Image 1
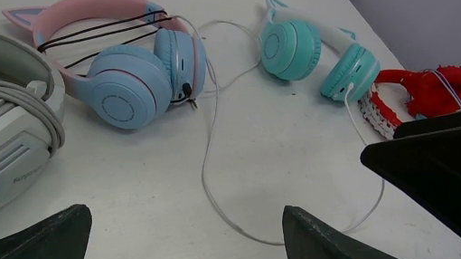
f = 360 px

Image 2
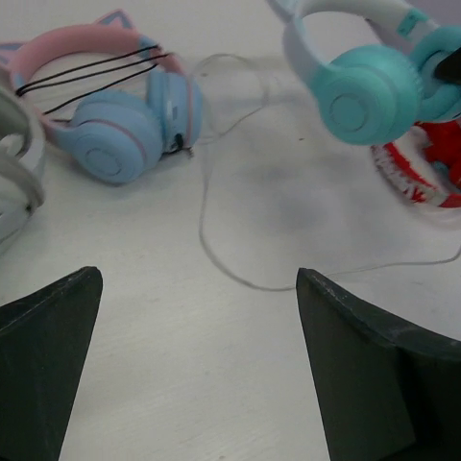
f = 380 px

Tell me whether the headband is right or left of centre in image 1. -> left
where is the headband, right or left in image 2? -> right
